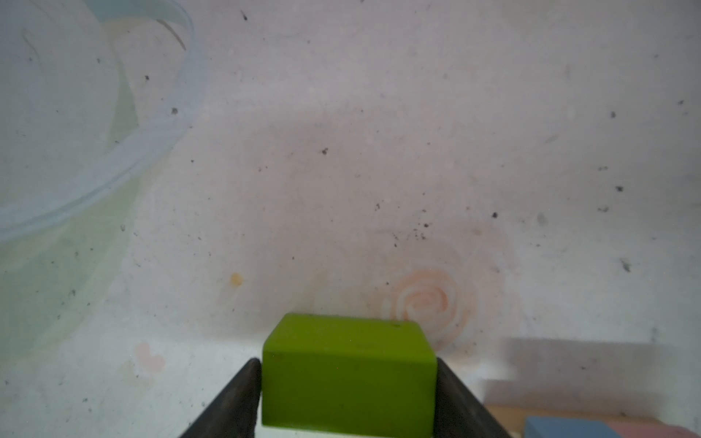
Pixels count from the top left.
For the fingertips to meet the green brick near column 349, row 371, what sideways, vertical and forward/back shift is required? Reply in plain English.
My fingers reach the green brick near column 349, row 371 once I move 0.3 centimeters to the right, 1.0 centimeters up and 0.7 centimeters back.

